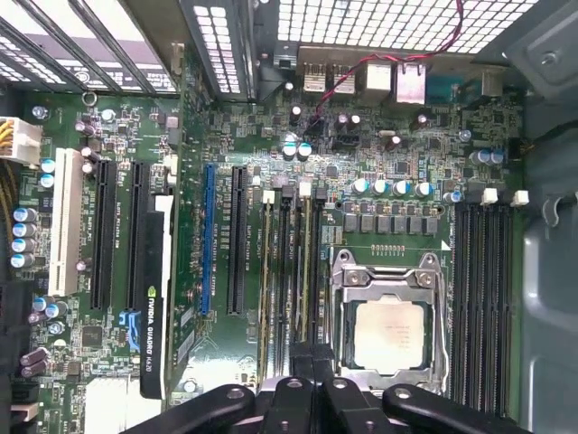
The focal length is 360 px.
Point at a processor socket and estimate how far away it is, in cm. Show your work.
Position in the image: (389, 329)
Edge pixels: (330, 321), (444, 321)
Apparent size = 444 - 330 = 114 px
Real size ≈ 7.3 cm
Distance from the camera = focal length × real size / apparent size = 360 × 7.3 / 114 = 23.1 cm
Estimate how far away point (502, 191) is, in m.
0.220
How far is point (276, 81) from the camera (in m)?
0.224
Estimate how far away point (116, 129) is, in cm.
22.2
